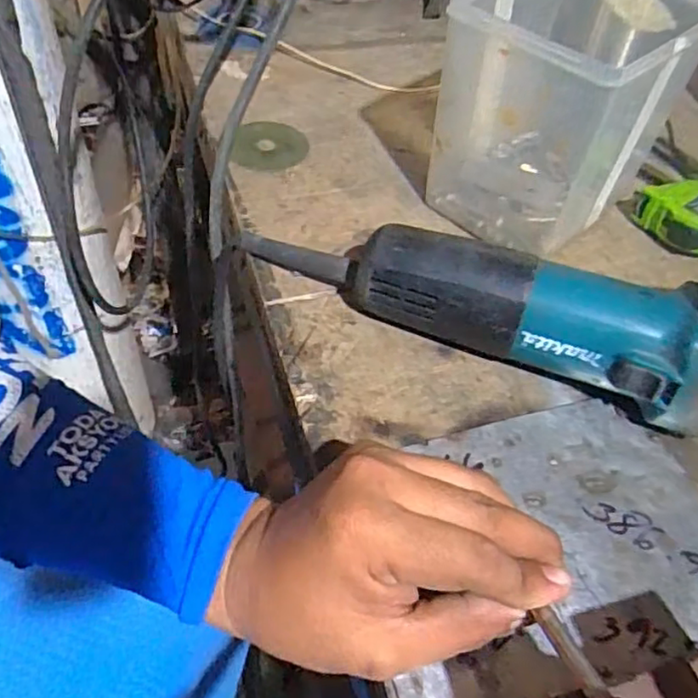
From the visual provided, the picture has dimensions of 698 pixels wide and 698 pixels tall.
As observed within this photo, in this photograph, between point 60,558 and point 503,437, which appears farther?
point 503,437

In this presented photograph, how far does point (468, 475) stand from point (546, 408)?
0.12m

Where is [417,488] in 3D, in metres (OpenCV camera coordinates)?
(0.028, 0.057, 0.259)

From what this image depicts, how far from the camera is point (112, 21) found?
75.9 cm

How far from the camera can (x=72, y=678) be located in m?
0.42

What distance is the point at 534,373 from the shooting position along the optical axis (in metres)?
0.39

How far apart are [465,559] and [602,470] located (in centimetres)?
15.0

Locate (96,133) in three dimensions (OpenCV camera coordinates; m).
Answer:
(-0.411, -0.352, 1.018)

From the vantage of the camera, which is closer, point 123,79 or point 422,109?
point 422,109

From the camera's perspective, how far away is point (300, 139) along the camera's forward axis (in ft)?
1.76

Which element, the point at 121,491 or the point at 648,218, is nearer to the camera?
the point at 121,491

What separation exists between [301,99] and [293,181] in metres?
0.12

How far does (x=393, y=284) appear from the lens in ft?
1.22

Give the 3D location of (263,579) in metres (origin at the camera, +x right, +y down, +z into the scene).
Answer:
(-0.034, 0.094, 0.261)

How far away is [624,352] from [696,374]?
0.04 meters

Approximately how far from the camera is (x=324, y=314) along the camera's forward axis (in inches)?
16.24

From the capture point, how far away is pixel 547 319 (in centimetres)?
34.9

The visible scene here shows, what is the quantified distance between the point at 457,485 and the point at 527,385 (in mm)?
138

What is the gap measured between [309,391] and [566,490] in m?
0.15

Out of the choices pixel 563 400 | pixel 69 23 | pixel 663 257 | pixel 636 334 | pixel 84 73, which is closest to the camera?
pixel 636 334

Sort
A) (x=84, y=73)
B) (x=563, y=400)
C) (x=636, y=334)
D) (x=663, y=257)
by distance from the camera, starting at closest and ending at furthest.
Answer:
1. (x=636, y=334)
2. (x=563, y=400)
3. (x=663, y=257)
4. (x=84, y=73)

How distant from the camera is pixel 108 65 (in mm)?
884

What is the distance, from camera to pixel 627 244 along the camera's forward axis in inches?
18.81
